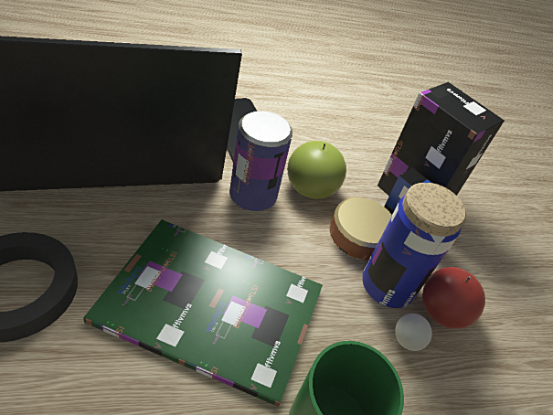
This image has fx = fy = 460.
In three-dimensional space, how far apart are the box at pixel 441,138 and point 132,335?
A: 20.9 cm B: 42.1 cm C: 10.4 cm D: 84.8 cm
B
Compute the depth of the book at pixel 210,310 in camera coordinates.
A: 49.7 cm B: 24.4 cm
A
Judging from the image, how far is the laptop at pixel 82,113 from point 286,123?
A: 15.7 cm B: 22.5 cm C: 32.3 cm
B
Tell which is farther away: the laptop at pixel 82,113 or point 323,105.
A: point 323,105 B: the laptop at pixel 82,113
A
